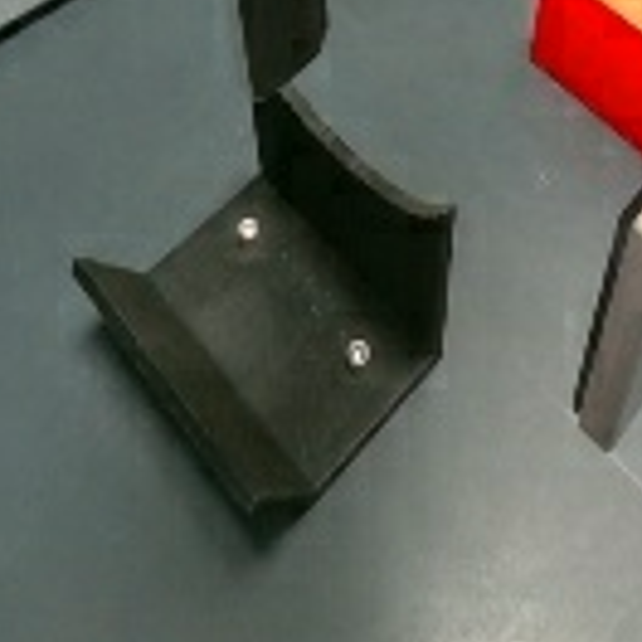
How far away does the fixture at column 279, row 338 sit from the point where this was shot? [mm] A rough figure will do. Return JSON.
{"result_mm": 342}
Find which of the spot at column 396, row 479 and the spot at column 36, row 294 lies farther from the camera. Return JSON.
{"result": "spot at column 36, row 294"}
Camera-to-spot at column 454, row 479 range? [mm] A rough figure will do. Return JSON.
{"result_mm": 313}
